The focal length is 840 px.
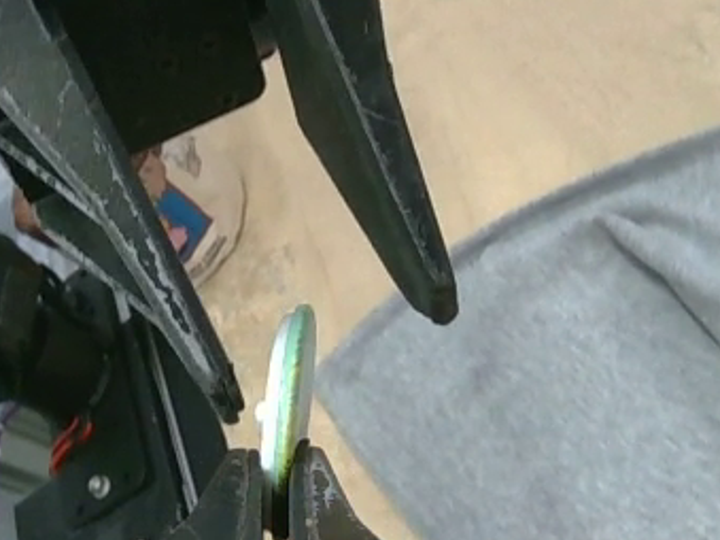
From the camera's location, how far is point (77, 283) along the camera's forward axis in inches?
23.61

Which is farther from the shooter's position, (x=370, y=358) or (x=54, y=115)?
(x=370, y=358)

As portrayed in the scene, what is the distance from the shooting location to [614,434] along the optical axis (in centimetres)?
37.0

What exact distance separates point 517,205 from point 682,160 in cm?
8.3

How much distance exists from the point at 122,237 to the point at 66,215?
0.049m

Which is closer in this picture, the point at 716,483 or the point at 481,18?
the point at 716,483

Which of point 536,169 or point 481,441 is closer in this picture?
point 481,441

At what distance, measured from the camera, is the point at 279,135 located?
0.583 meters

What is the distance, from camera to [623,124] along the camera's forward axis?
0.448m

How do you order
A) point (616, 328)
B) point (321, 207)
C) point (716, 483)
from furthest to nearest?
point (321, 207)
point (616, 328)
point (716, 483)

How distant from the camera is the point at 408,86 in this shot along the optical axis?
1.774 ft

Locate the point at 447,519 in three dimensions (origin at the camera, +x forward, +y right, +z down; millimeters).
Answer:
(388, 41, 117)

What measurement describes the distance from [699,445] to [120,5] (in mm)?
290

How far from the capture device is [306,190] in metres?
0.544

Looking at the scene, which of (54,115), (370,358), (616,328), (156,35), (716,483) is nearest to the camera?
(54,115)

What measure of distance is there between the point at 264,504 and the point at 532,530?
0.277 m

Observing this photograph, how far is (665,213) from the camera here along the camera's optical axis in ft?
1.311

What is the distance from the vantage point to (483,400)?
408mm

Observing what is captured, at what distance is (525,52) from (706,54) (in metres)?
0.100

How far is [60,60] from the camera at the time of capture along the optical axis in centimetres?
13.1

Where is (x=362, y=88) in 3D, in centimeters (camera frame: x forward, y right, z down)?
(13.9, 0.0, -2.9)

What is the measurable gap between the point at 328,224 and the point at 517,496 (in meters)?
0.214

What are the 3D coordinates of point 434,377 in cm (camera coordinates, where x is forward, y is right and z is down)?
(42.8, 3.7, 5.5)
